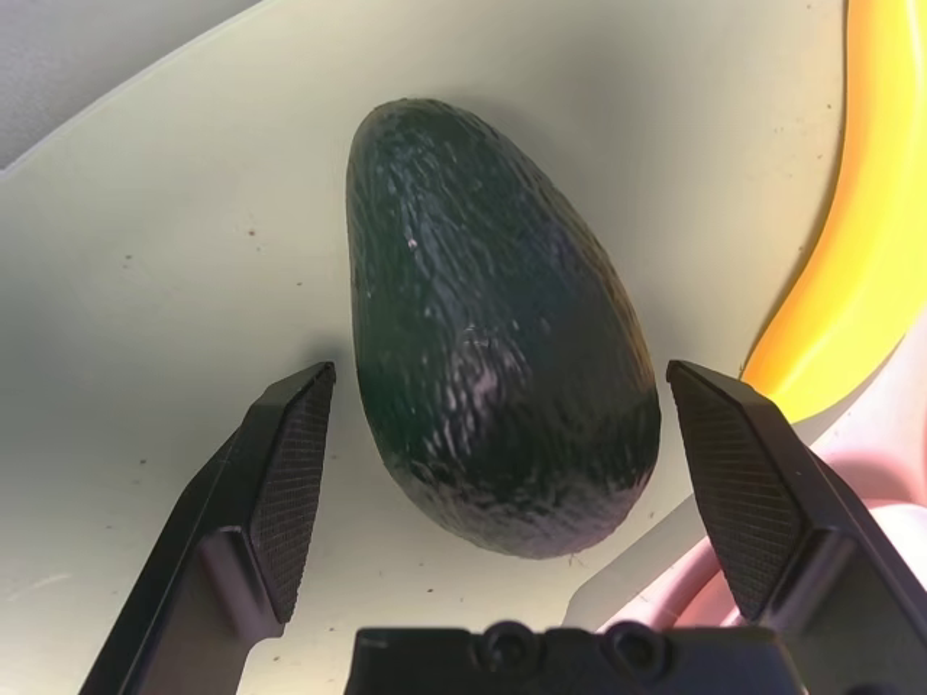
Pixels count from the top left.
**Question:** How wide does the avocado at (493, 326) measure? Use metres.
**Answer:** 0.054m

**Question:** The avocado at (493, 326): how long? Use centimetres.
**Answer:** 9.2cm

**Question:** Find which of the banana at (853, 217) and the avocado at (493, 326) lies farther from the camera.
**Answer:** the banana

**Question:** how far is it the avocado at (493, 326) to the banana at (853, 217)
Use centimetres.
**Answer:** 15.2cm

